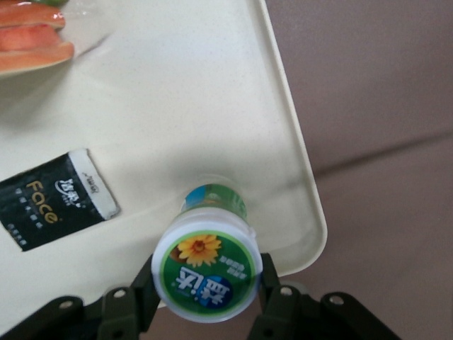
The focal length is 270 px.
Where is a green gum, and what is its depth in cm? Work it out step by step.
Position in the image: (207, 268)
Edge pixels: (151, 269), (256, 241)
Apparent size = sqrt((256 - 151)**2 + (269 - 241)**2) = 109 px
Actual size ~ 5.1 cm
Depth = focal length * actual size / apparent size = 270 * 5.1 / 109 = 12.6 cm
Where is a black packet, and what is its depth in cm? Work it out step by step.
Position in the image: (56, 198)
Edge pixels: (38, 166), (68, 235)
Apparent size = sqrt((68 - 38)**2 + (235 - 166)**2) = 75 px
Actual size ~ 5.2 cm
Depth = focal length * actual size / apparent size = 270 * 5.2 / 75 = 18.7 cm
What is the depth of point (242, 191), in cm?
20.8
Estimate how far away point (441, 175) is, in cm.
20.0
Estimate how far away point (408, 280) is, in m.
0.223
